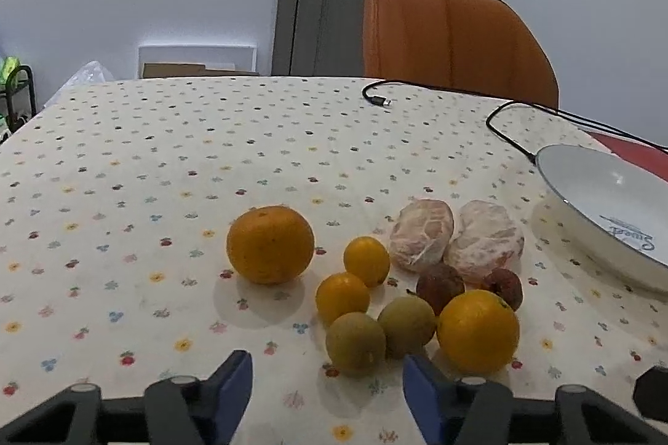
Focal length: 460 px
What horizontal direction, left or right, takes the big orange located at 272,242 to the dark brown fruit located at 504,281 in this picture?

right

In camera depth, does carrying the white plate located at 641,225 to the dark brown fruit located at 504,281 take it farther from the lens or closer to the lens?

closer

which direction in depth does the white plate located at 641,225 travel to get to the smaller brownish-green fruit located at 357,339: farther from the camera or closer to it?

closer

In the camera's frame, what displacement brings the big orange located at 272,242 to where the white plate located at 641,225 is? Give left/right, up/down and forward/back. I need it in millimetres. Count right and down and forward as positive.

(313, -19, 133)

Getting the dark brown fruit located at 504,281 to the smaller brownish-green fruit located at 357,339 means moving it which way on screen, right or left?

left

